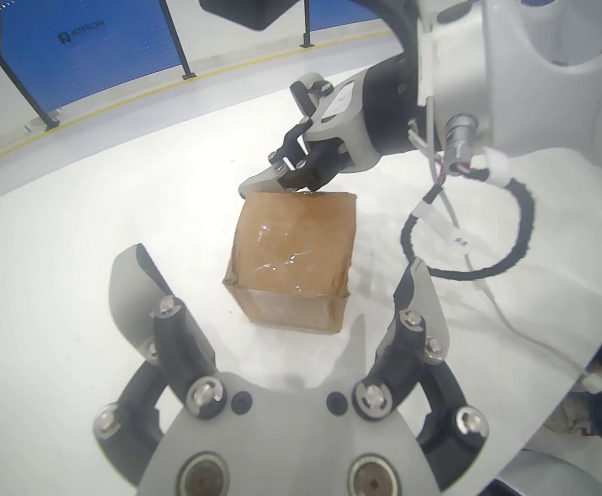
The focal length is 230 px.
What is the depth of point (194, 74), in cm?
245.3
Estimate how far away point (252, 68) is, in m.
2.419
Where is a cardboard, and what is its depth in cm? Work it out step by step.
Position in the image: (289, 264)
Endpoints: (232, 250), (349, 264)
Size in pixels = √((349 - 232)² + (264 - 250)²) = 118 px
Physical size ≈ 6.1 cm
Depth = focal length × physical size / size in pixels = 230 × 6.1 / 118 = 11.9 cm
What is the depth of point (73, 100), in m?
2.119
